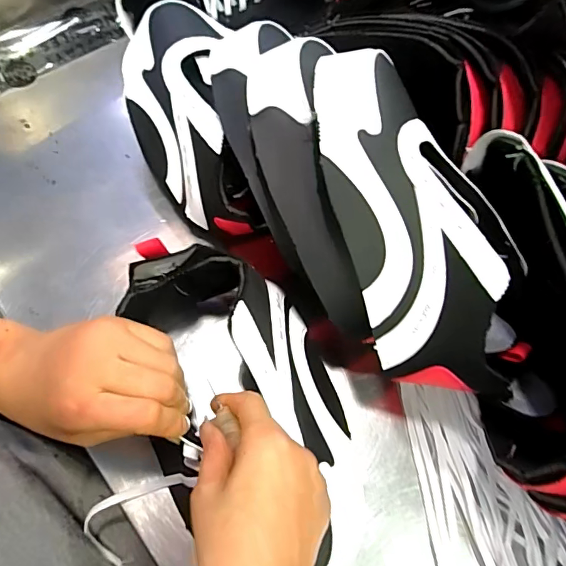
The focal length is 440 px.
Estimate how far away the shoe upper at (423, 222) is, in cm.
29.1
